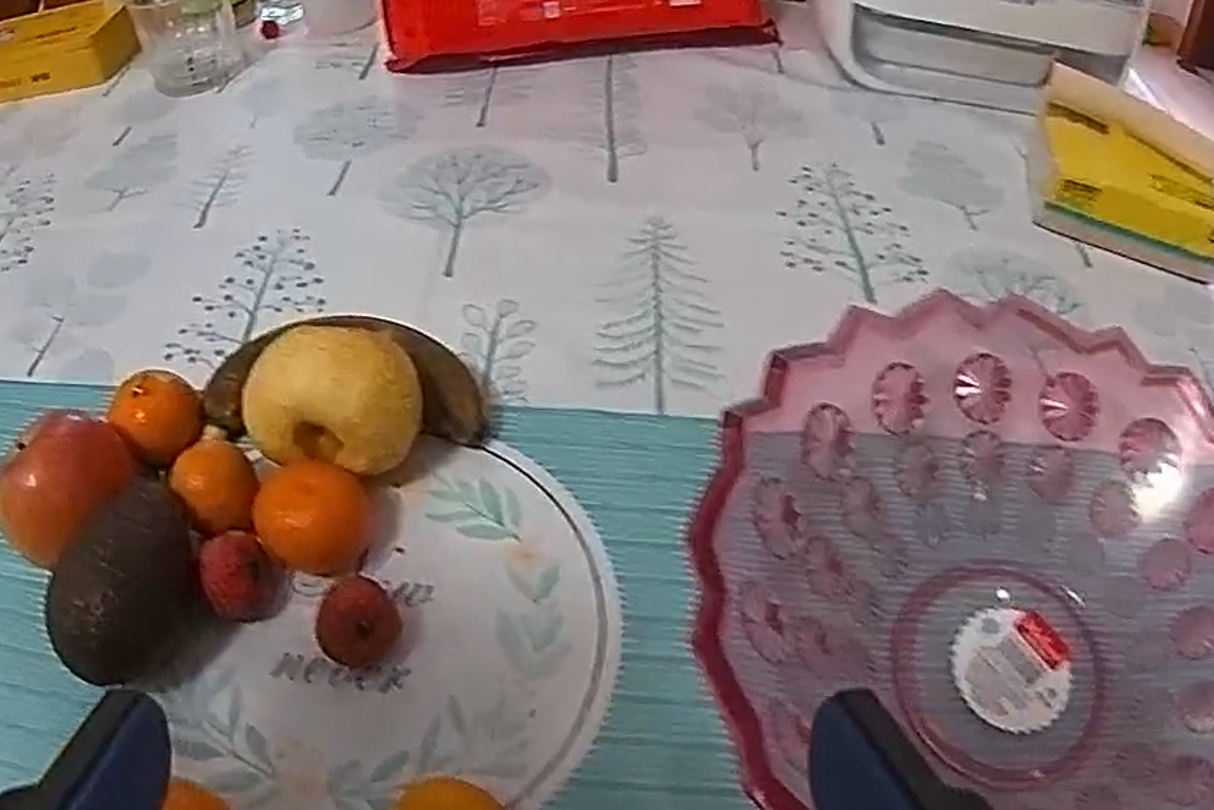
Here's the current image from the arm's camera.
If the arm carries something sideways from the avocado to the yellow apple @ (329, 393), which direction does it move across the picture, left or right?
Answer:
Right.
Would it be wrong to deny that the yellow apple @ (329, 393) is to the right of the red apple @ (65, 465), from the camera's perspective?
Answer:
Yes.
If the photo were rotated a quarter turn counterclockwise, would the red apple @ (65, 465) end up nearer the bottom or top?
Answer:
Bottom.
In OpenGL-style texture coordinates with v = 0 at the bottom of the image, which has the smaller v, the red apple @ (65, 465) or the avocado?
Answer:
The avocado.
